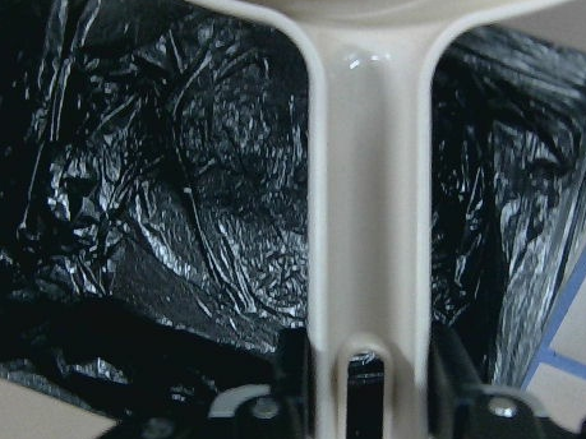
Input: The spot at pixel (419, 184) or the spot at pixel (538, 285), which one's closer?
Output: Closer: the spot at pixel (419, 184)
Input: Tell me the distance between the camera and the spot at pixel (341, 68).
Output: I'd say 15.6 cm.
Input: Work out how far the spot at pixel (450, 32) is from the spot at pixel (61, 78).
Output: Somewhere around 28.2 cm.
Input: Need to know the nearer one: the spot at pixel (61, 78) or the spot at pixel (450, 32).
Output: That's the spot at pixel (450, 32).
